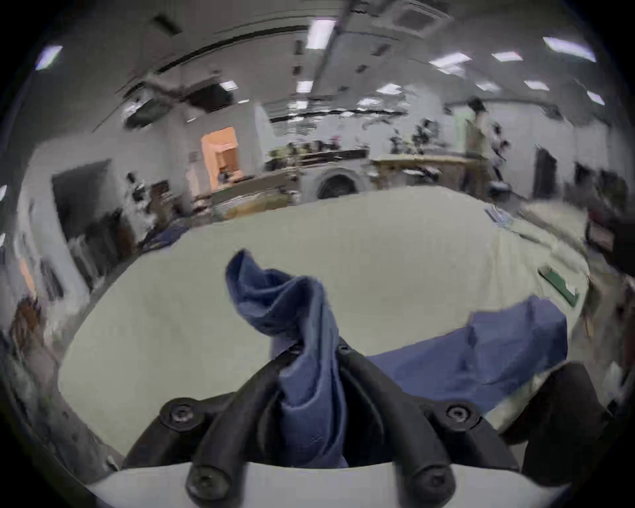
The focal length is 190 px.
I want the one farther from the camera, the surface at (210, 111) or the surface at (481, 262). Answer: surface at (210, 111)
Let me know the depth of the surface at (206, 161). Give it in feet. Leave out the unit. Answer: 16.9
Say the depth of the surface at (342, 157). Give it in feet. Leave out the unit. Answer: 4.5
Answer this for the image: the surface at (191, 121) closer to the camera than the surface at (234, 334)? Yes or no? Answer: No.
